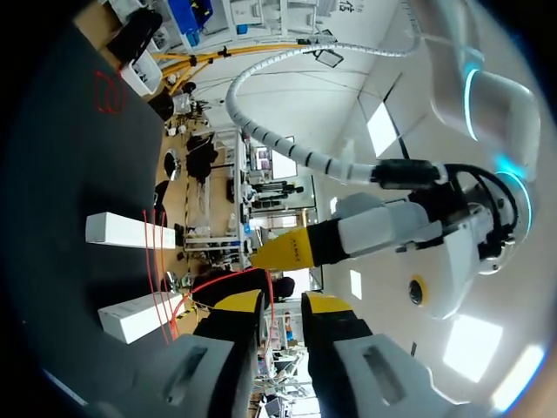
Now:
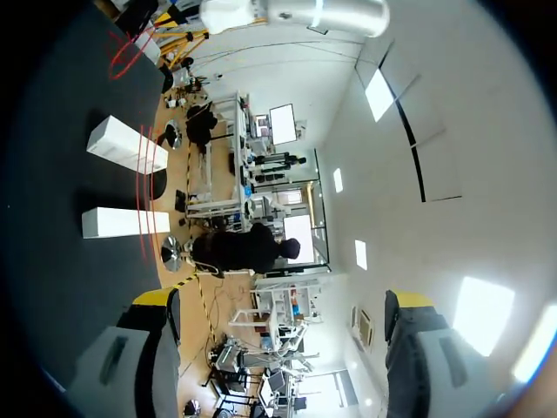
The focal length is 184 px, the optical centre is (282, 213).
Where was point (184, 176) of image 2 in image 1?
[182, 208]
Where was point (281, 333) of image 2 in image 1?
[275, 358]
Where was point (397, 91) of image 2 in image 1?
[401, 129]
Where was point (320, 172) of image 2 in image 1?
[316, 200]
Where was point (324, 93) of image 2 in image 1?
[324, 123]
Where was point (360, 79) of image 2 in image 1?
[363, 111]
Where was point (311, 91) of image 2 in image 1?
[312, 120]
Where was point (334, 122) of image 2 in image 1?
[333, 150]
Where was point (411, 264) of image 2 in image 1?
[406, 298]
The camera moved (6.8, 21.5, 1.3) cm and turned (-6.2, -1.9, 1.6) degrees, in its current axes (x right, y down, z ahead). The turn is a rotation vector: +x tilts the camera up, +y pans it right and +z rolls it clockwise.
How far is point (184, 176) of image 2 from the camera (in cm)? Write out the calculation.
Same point in image 1: (182, 208)
Lens distortion: too large to triangulate
Depth by eye ≈ 202.5 cm
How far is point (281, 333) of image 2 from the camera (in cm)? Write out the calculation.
Same point in image 1: (275, 358)
Lens distortion: too large to triangulate
Depth by eye ≈ 445.4 cm
